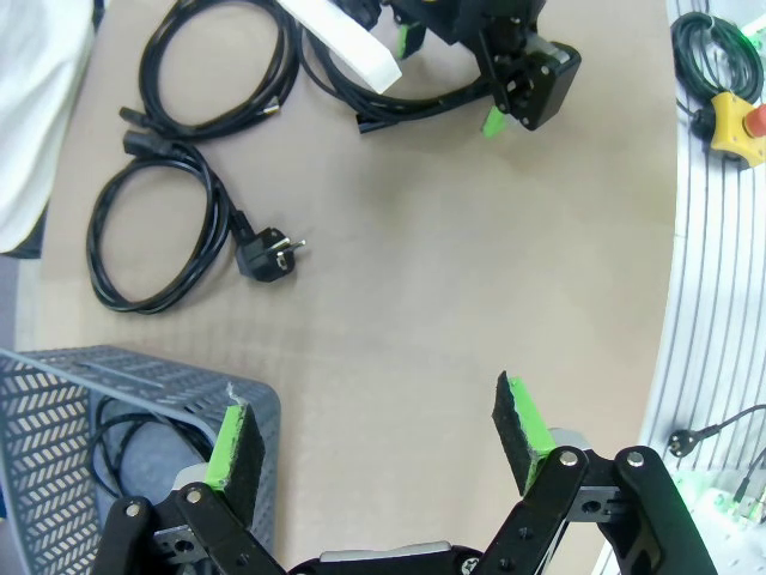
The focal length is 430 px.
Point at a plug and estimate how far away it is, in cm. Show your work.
Position in the image: (265, 254)
Endpoints: (248, 275), (270, 228)
Size in pixels = √((270 - 248)² + (275 - 228)²) = 52 px
Real size ≈ 3.8 cm
Depth = focal length × real size / size in pixels = 430 × 3.8 / 52 = 31.4 cm
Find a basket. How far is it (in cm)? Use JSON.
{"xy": [52, 389], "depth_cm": 29.7}
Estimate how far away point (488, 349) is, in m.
0.319
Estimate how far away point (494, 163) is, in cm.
31.7
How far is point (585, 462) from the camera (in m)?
0.090
